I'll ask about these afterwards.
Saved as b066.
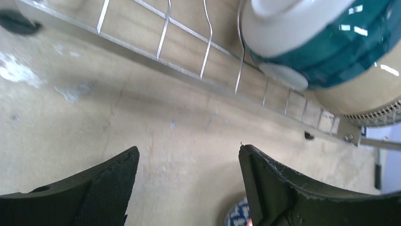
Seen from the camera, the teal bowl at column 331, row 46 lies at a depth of 12.6 cm.
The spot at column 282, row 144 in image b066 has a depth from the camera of 30.6 cm.
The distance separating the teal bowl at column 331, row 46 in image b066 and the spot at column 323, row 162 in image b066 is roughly 32.8 cm.
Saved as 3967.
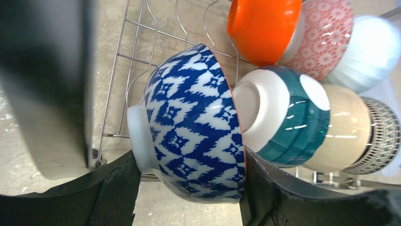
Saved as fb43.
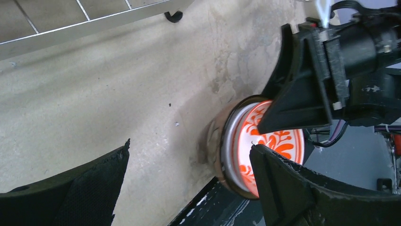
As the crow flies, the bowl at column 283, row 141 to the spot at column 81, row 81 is 24.5 cm.
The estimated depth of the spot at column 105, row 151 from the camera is 21.3 cm.
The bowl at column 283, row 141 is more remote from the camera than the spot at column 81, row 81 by 6.1 cm.
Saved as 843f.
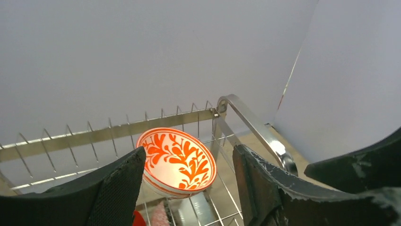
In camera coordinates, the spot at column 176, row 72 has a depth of 61.1 cm.
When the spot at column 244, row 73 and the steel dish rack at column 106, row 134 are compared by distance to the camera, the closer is the steel dish rack at column 106, row 134.
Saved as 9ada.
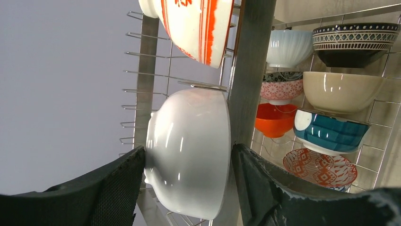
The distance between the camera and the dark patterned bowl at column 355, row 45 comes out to 28.2 cm.
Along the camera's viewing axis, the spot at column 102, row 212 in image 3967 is 8.5 cm out.
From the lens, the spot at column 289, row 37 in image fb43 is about 25.3 cm away.
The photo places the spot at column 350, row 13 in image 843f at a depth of 59.8 cm.
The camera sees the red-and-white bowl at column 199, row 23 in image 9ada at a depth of 11.3 cm.
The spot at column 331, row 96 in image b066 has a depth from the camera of 17.6 cm.
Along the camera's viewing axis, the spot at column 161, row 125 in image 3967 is 10.4 cm out.
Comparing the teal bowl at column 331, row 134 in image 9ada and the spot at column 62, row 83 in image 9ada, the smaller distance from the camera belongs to the teal bowl at column 331, row 134 in image 9ada.
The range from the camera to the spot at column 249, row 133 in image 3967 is 19.4 cm.
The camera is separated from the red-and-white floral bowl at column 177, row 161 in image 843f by 31.8 cm.
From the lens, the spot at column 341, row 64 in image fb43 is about 19.9 cm away.
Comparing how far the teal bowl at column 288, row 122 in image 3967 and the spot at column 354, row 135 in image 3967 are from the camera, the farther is the spot at column 354, row 135 in image 3967.
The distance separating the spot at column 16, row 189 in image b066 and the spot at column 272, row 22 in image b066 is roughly 21.3 cm.
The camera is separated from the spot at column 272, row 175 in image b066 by 9.5 cm.
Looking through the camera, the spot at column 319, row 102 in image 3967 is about 18.4 cm away.
